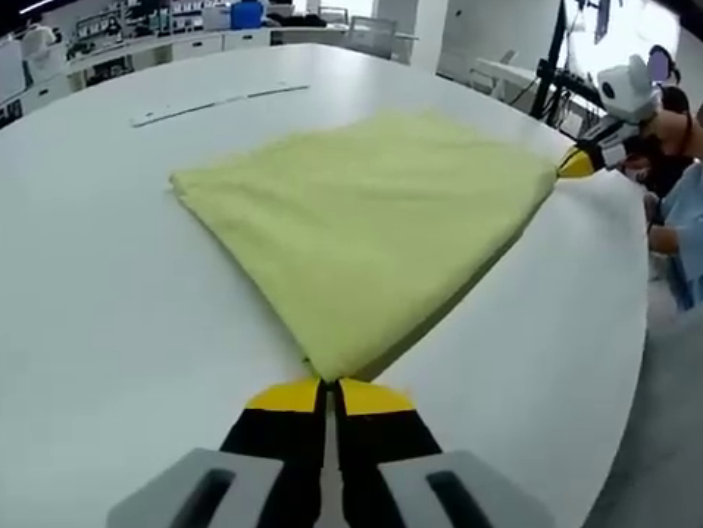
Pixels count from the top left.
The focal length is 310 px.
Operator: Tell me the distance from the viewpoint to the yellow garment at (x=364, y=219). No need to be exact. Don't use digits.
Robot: Two hundred five millimetres
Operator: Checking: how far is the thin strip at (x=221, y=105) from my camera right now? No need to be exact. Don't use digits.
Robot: Three hundred seventy-seven millimetres
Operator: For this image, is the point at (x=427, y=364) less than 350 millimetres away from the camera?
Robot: Yes
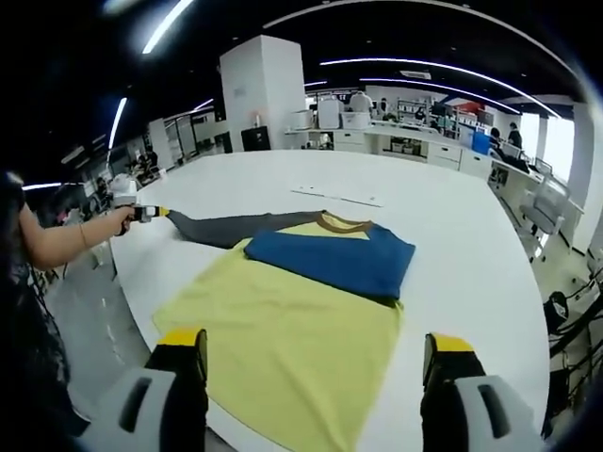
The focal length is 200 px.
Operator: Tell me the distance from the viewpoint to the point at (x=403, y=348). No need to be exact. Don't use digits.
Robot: Two hundred seven millimetres
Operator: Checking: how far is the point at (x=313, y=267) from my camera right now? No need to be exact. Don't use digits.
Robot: Three hundred thirty-eight millimetres
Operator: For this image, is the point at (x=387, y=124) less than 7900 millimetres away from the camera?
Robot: Yes
